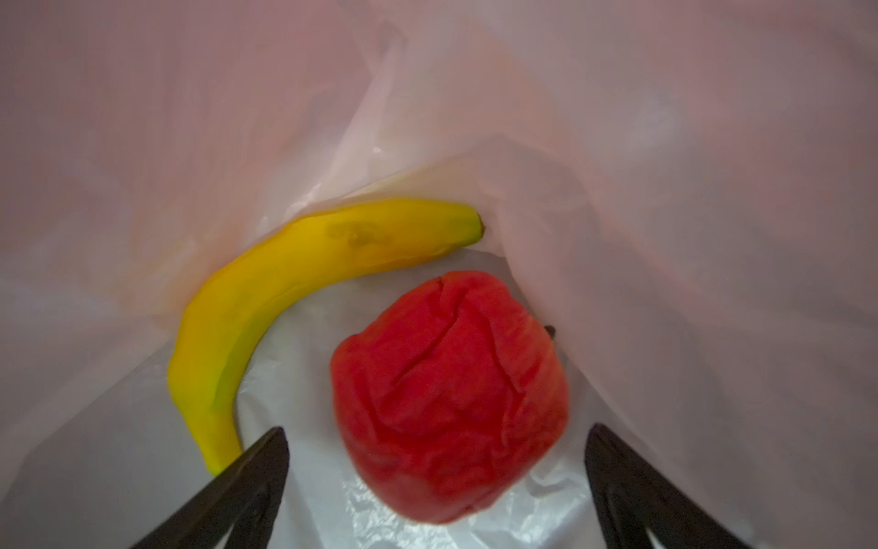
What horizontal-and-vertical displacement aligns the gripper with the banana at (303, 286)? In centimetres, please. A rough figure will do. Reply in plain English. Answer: Centering the claw on the banana at (303, 286) means moving it 6cm to the left and 2cm up.
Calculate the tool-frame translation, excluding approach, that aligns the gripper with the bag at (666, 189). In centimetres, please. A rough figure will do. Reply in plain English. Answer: The in-plane displacement from the gripper axis to the bag at (666, 189) amounts to 11cm to the right and 6cm up.
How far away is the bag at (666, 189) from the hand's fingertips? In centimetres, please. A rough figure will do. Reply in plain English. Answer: The bag at (666, 189) sits 15cm from the gripper's fingertips.
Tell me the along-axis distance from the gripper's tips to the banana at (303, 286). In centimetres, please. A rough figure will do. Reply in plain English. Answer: Depth-wise, along the approach, the banana at (303, 286) lies in front of the fingers by 6cm.
